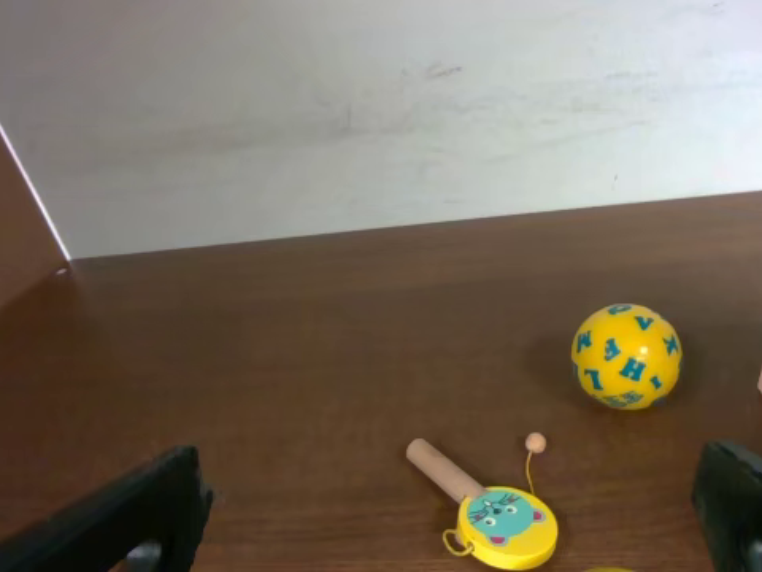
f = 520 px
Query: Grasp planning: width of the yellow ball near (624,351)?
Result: 6.7 centimeters
